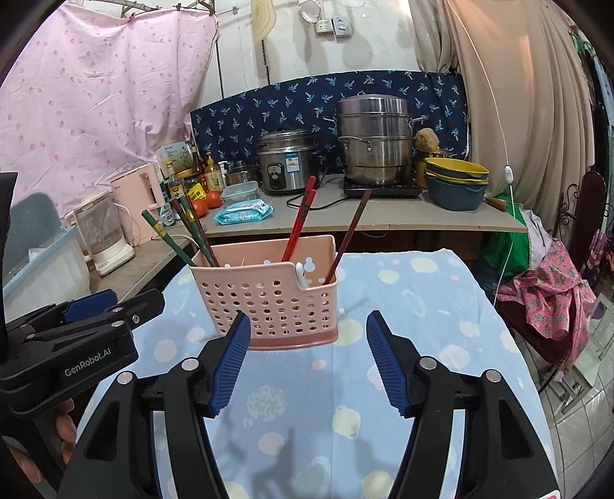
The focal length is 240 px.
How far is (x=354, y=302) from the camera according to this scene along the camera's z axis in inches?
15.97

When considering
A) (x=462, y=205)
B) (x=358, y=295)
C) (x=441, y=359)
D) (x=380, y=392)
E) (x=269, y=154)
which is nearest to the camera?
(x=380, y=392)

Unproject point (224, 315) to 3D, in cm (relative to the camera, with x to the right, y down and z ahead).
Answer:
(-11.6, 7.9, 30.8)

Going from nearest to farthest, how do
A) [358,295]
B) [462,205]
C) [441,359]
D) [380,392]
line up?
[380,392] < [441,359] < [358,295] < [462,205]

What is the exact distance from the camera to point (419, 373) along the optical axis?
67mm

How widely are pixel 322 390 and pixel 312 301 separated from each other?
0.116 m

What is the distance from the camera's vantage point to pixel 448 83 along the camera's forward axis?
74.8 centimetres

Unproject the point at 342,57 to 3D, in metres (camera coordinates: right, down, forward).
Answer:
(0.172, -1.035, 0.890)

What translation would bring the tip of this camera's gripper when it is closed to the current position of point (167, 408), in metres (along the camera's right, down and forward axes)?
(-0.043, 0.008, -0.079)

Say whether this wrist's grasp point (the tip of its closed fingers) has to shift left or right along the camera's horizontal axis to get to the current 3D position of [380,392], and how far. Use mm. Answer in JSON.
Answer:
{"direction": "right", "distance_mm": 88}

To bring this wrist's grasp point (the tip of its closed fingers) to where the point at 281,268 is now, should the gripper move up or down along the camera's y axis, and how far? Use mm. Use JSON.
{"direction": "up", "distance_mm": 25}

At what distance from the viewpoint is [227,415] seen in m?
0.239

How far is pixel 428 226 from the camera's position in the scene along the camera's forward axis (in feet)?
1.965

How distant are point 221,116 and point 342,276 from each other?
112.1 cm

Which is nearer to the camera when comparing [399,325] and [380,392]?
[380,392]

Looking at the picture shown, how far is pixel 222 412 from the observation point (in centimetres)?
24.1

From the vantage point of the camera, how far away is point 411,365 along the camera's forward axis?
0.236 feet

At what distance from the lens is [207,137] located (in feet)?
3.728

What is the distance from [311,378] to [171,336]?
25.8 centimetres

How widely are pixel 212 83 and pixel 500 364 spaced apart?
1.650 m

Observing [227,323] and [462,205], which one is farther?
[462,205]

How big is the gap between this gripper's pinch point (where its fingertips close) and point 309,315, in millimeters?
187

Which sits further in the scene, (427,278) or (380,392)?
(427,278)

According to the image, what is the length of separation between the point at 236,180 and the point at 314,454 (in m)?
1.120

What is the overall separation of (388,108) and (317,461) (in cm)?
87.5

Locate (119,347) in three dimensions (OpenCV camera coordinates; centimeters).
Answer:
(-8.9, 4.2, 7.9)

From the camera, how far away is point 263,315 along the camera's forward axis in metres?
0.303
